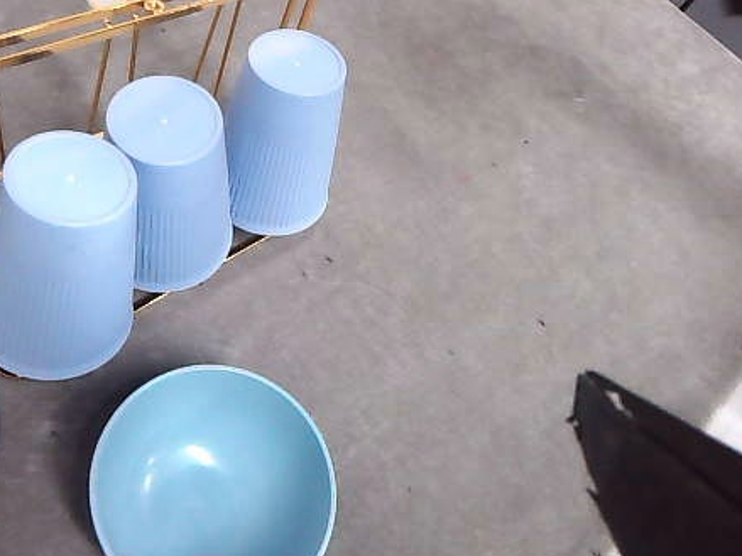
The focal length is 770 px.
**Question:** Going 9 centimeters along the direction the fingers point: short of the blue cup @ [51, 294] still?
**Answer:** yes

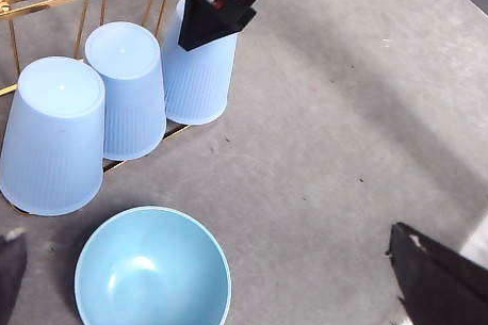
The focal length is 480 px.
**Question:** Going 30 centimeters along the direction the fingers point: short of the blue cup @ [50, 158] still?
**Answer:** no

